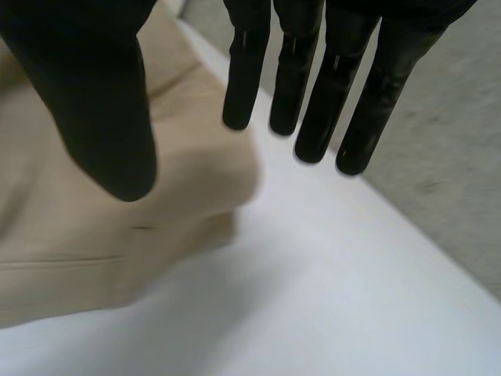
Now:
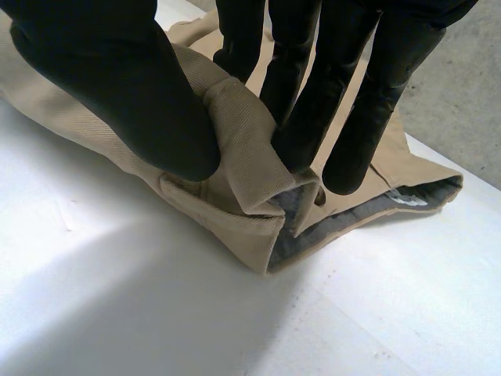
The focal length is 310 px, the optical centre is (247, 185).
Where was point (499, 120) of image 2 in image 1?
out of view
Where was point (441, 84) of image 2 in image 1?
[460, 188]
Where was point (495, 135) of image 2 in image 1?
out of view
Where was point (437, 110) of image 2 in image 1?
[452, 213]
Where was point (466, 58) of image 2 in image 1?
[489, 168]
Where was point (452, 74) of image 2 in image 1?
[473, 181]
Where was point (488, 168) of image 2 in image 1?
[500, 286]
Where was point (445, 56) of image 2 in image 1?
[467, 161]
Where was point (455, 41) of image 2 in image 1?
[479, 150]
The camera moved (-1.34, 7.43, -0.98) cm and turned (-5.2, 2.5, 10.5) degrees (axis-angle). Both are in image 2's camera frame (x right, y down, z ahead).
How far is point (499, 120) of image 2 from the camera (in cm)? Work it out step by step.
In image 1: out of view, so can't triangulate
Estimated depth ~ 53.1 cm
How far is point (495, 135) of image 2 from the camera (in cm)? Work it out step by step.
In image 1: out of view, so can't triangulate
Estimated depth ~ 54.1 cm
